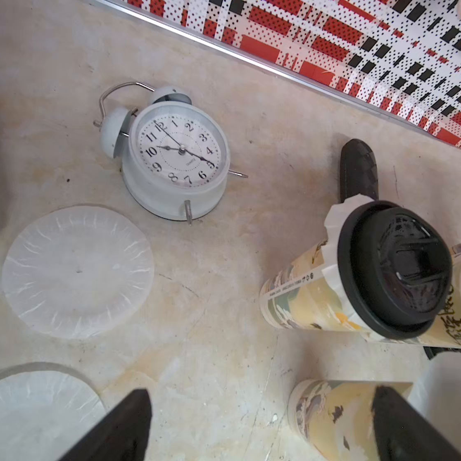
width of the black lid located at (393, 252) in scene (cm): 7.8
